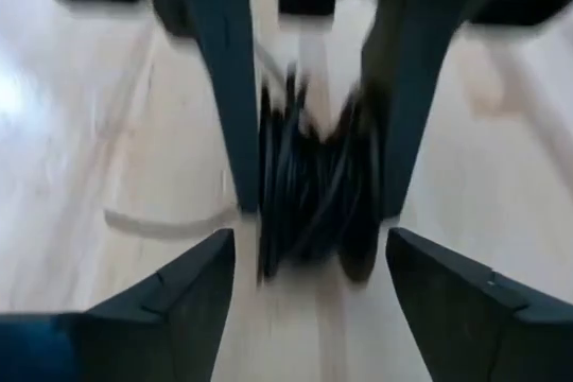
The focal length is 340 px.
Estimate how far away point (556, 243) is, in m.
0.140
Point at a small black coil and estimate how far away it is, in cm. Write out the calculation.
Position in the image: (319, 175)
Opposite edges: (260, 176), (379, 176)
Size in pixels = 379 − 260 = 119 px
Real size ≈ 3.9 cm
Depth = focal length × real size / size in pixels = 340 × 3.9 / 119 = 11.1 cm
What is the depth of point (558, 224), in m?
0.144
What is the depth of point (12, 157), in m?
0.169
